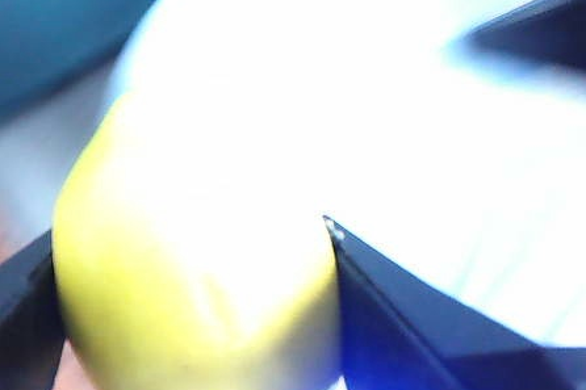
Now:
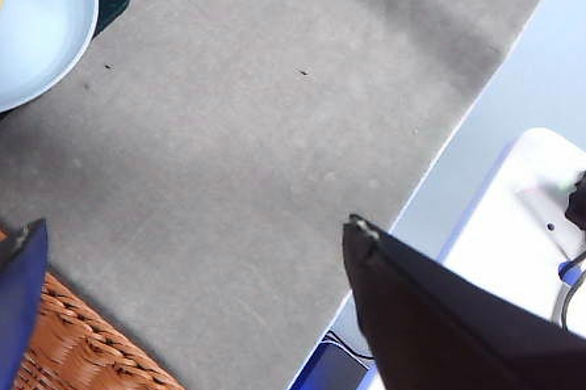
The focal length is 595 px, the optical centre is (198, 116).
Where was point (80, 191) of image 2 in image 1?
hidden
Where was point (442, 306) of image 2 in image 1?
on the gripper
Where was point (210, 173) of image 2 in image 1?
hidden
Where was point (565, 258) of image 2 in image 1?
out of view
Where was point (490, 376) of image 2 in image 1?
on the gripper
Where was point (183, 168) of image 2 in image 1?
hidden
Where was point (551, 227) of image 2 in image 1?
out of view
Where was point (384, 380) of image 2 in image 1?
on the gripper
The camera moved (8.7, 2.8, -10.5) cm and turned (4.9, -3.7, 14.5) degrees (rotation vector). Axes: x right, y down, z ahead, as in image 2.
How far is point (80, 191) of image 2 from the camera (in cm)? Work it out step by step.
Match in image 1: hidden, so can't triangulate
Depth by eye ≈ 44.3 cm
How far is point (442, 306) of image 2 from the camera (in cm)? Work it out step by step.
Match in image 1: it moves with the camera, so can't triangulate
Depth by eye ≈ 9.1 cm
